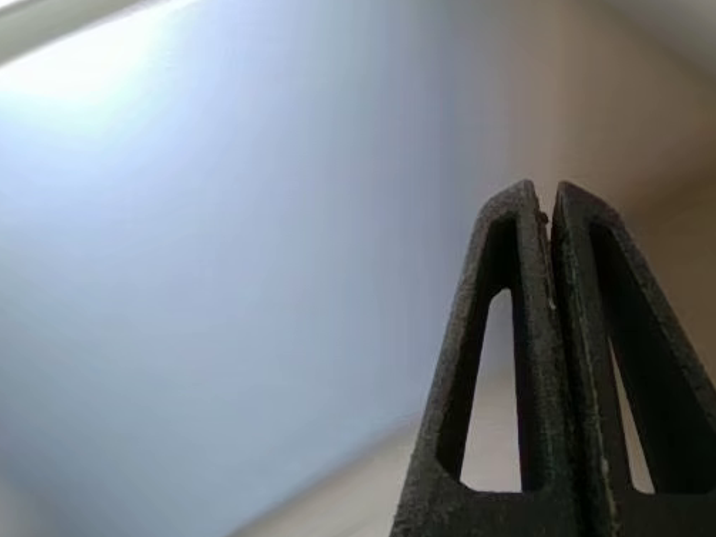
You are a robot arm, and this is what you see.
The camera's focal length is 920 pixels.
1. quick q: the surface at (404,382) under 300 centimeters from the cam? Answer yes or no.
yes
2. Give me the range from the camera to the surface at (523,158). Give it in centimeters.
roughly 114.2 centimeters
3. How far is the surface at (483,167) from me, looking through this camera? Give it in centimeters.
roughly 96.9 centimeters
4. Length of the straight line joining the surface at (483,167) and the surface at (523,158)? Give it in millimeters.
roughly 191 millimeters
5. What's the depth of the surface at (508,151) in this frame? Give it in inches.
roughly 43.8 inches
